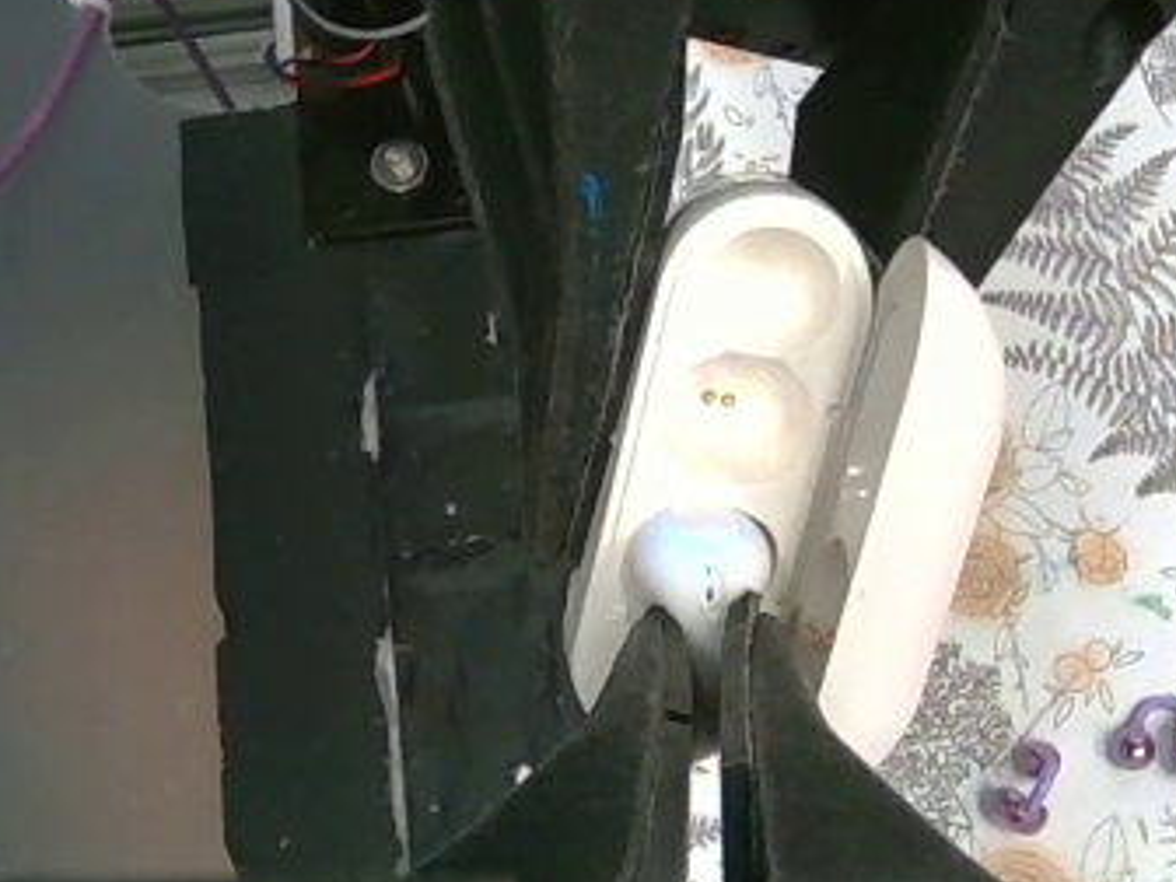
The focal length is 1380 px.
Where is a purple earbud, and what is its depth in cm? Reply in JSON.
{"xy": [1016, 803], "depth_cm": 41.7}
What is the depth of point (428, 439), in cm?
46.0
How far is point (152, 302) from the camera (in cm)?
47.3
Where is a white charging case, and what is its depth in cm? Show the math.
Position in the image: (761, 320)
Edges: (622, 427), (814, 481)
Size in pixels = √((814 - 622)² + (481 - 427)²) = 199 px
Real size ≈ 2.2 cm
Distance from the camera = focal length · real size / size in pixels = 1380 · 2.2 / 199 = 15.3 cm
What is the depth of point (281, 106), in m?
0.49
